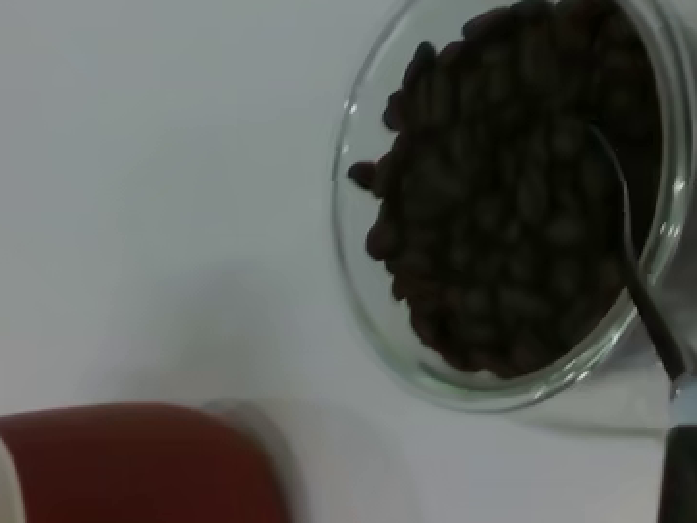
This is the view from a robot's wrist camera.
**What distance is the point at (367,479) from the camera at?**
I'd say 13.3 inches.

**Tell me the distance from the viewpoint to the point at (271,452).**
14.6 inches from the camera.

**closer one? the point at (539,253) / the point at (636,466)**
Closer: the point at (539,253)

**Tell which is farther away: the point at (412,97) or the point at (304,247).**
I think the point at (304,247).

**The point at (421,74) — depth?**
It's roughly 9.1 inches from the lens.

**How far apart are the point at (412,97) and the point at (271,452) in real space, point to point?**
Around 6.7 inches.

